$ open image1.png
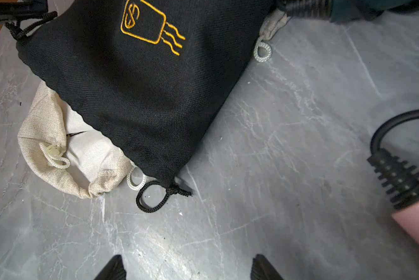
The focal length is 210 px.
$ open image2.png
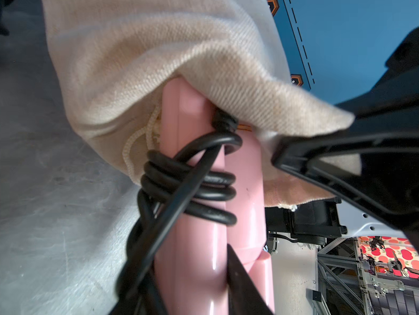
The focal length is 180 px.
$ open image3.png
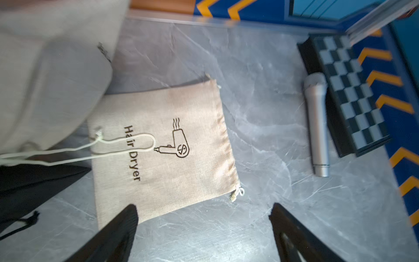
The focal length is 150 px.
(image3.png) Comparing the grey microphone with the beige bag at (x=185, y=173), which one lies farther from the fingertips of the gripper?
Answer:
the grey microphone
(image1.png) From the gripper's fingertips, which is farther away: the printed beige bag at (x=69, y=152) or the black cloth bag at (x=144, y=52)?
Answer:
the printed beige bag
